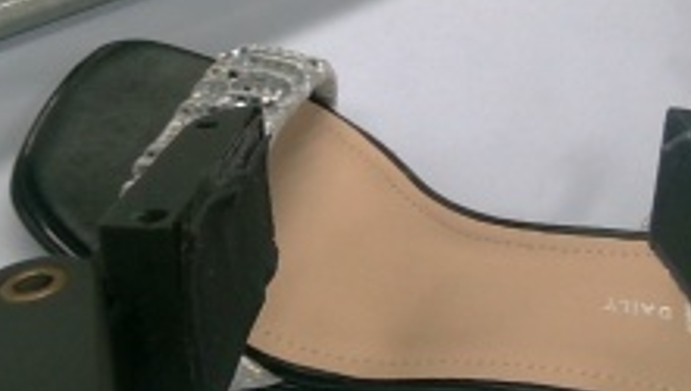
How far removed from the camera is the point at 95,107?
20.5cm

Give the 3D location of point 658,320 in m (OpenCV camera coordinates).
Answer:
(0.076, 0.031, 0.159)

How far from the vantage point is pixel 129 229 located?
0.240 ft

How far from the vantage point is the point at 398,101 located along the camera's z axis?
9.47 inches

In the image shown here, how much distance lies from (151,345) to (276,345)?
0.314 feet

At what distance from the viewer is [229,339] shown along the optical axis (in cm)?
8.7

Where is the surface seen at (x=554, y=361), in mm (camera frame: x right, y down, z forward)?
(50, 39, 157)

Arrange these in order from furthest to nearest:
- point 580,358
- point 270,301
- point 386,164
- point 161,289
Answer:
point 386,164 > point 270,301 > point 580,358 > point 161,289

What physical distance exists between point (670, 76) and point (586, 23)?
4.2 cm

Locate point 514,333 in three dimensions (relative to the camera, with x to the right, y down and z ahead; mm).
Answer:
(41, 34, 164)

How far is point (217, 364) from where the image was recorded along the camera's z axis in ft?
0.273

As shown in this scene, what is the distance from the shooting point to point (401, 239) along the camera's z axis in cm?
18.8

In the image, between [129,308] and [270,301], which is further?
[270,301]

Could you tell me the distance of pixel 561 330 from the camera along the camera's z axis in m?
0.162

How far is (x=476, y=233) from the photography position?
0.187 meters

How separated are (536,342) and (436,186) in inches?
2.96

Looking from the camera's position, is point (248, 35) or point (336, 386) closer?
point (336, 386)

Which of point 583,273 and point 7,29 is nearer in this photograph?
point 583,273

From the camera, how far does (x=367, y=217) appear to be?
0.191 meters

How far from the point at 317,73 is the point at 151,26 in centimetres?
7.9

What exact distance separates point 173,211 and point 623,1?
0.270 m

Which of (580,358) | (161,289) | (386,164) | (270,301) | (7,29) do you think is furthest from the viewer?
(7,29)

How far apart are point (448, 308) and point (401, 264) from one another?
18mm
